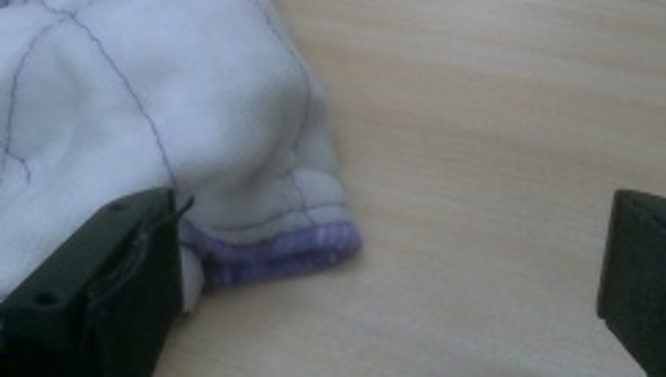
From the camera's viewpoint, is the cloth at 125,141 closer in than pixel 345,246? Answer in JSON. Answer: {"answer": true}
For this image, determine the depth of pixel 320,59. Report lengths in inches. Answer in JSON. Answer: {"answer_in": 8}
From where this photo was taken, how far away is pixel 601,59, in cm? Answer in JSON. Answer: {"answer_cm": 18}
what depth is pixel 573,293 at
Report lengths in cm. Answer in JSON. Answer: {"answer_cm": 14}
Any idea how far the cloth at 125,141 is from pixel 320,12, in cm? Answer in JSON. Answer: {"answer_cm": 10}
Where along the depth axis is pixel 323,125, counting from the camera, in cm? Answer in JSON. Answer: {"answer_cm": 16}
